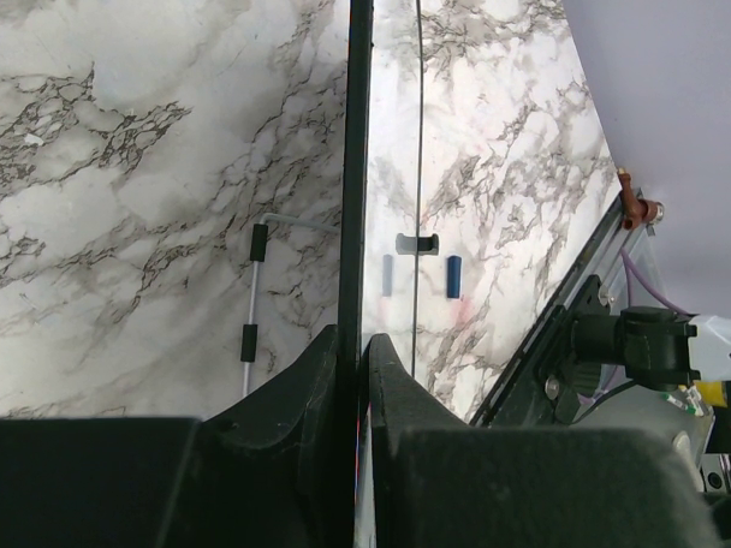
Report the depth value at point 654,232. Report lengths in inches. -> Around 30.6 inches.
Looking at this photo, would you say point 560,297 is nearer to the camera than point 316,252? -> No.
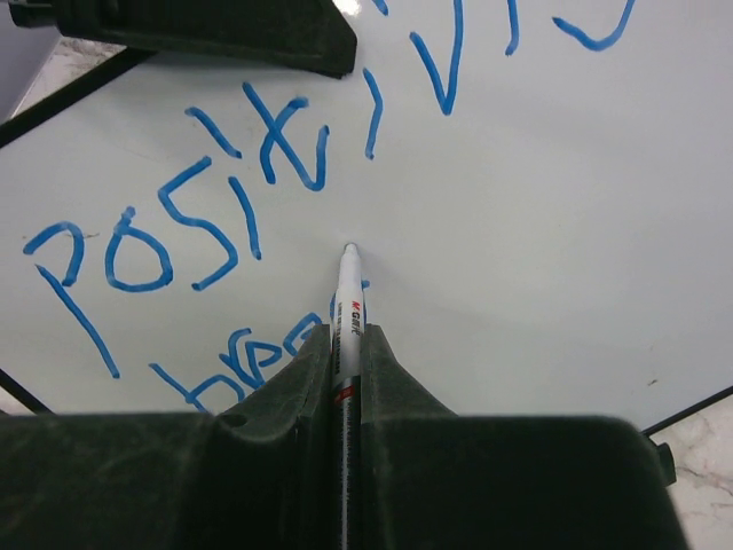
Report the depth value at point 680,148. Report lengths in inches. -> Around 7.7 inches.
